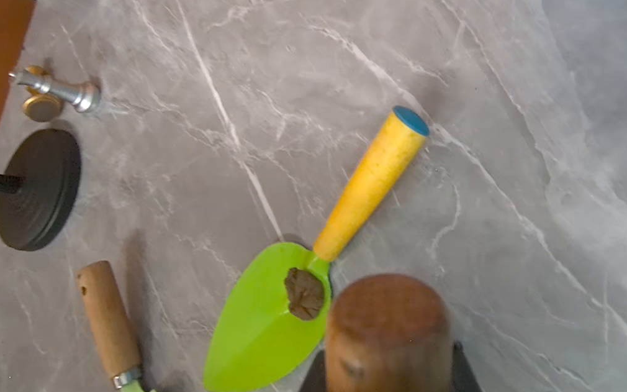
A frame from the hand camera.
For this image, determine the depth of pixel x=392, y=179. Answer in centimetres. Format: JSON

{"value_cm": 23.7}

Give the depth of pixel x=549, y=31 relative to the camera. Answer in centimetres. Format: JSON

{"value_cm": 21.4}

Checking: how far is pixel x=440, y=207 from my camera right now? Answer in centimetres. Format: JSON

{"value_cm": 24.3}

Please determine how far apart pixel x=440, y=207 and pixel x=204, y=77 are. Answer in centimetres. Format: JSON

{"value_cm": 24.0}

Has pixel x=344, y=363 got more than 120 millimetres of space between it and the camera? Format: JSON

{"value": false}

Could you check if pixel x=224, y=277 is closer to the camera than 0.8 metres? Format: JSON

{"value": true}

